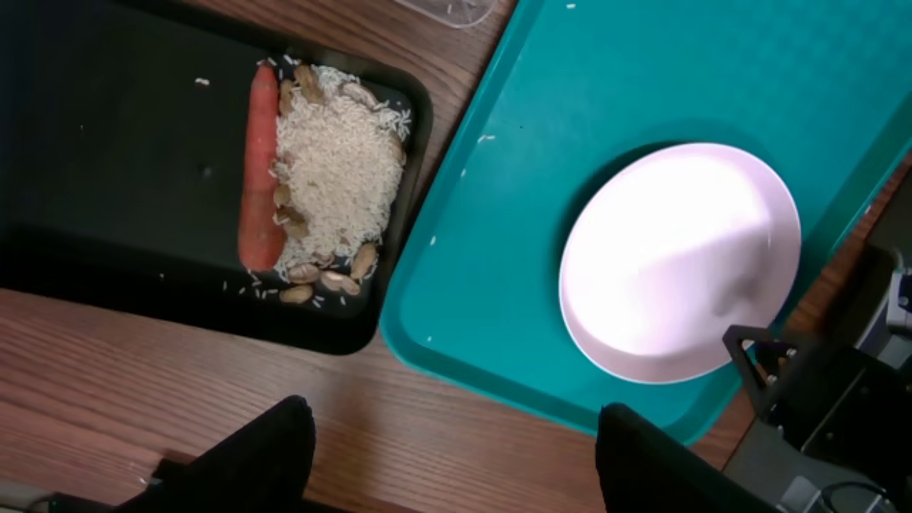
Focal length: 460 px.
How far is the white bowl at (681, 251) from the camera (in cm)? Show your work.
Real size ≈ 19.0 cm
Edge pixels: (581, 350), (775, 174)
Size in the image = √((775 - 581)² + (350 - 174)²) = 262 px
Depth = focal length × real size / size in the image = 460 × 19.0 / 262 = 33.4 cm
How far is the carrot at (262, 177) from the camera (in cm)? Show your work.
Real size ≈ 12.5 cm
Edge pixels: (262, 66), (262, 270)
Size in the image = 270 - 66 = 204 px
Depth = focal length × real size / size in the image = 460 × 12.5 / 204 = 28.2 cm
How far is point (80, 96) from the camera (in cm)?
28.1
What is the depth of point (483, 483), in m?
0.408
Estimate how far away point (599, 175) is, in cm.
33.1
